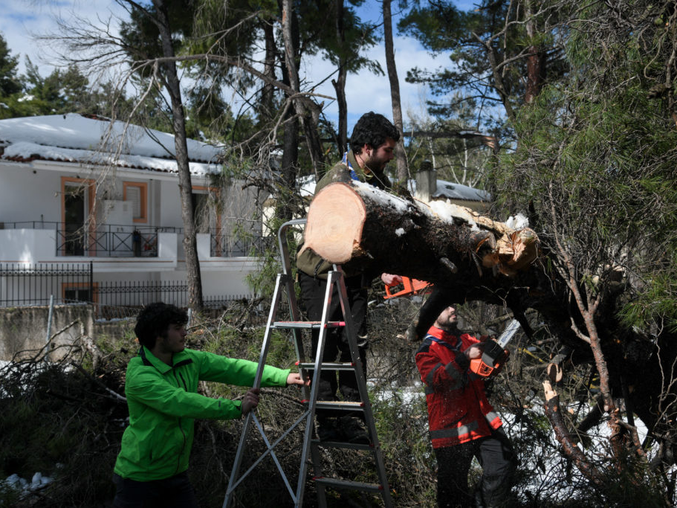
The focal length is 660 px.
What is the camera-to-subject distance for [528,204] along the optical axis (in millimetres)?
4450

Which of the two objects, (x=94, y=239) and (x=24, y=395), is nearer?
(x=24, y=395)

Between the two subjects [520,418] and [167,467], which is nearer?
[167,467]

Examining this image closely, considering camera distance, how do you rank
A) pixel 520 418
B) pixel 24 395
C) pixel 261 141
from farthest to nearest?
pixel 261 141, pixel 24 395, pixel 520 418

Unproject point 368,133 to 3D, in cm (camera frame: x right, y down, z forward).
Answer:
(18, -73, 397)

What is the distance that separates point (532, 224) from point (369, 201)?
162cm

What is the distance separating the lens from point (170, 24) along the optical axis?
43.8 ft

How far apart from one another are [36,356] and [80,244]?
11793 millimetres

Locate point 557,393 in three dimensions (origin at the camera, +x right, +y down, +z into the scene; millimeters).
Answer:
(1567, 998, 4691)

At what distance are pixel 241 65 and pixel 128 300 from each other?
922 cm

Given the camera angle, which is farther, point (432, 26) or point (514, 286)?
point (432, 26)

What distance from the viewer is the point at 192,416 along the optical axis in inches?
129

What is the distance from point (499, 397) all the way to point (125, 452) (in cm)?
282

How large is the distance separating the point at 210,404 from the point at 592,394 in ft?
12.2

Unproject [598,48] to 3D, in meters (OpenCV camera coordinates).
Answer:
(1.91, -1.51, 4.82)

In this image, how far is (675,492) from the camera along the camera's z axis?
3928 millimetres

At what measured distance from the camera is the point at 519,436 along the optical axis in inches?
193

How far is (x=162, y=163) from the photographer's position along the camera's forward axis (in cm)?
1750

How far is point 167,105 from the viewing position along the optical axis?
41.9ft

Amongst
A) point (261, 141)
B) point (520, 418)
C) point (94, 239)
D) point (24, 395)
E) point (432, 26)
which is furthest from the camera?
point (94, 239)

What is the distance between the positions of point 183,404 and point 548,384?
8.49ft

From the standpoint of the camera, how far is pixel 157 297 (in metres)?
18.5

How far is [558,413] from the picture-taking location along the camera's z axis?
4.51m
